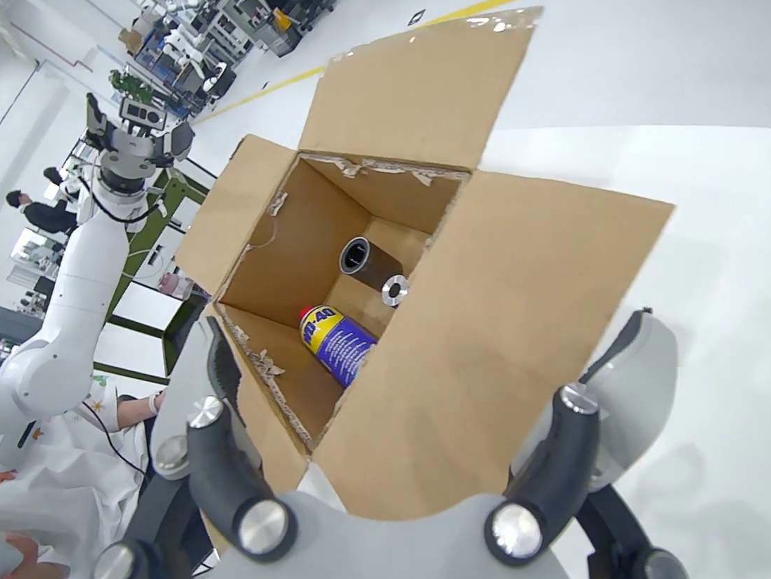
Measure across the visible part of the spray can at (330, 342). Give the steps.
Actual size ≈ 6.1 cm
Endpoints: (318, 359), (348, 318)
Size in the image = √((348 − 318)² + (359 − 318)²) = 51 px
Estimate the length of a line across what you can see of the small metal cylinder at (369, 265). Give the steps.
Actual size ≈ 4.8 cm
Endpoints: (359, 281), (381, 249)
Size in the image = √((381 − 359)² + (281 − 249)²) = 39 px
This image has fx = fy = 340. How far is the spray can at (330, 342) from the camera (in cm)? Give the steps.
Distance from the camera = focal length × actual size ÷ size in the image = 340 × 6.1 ÷ 51 = 40.7 cm
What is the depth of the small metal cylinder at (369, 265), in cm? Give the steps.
Distance from the camera = focal length × actual size ÷ size in the image = 340 × 4.8 ÷ 39 = 41.8 cm
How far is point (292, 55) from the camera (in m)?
3.738
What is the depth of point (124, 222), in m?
0.540
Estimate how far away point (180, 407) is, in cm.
8.8
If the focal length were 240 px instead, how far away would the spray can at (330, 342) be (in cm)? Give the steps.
Distance from the camera = focal length × actual size ÷ size in the image = 240 × 6.1 ÷ 51 = 28.7 cm
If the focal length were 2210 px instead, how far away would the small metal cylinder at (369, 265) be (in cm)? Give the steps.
Distance from the camera = focal length × actual size ÷ size in the image = 2210 × 4.8 ÷ 39 = 272.0 cm
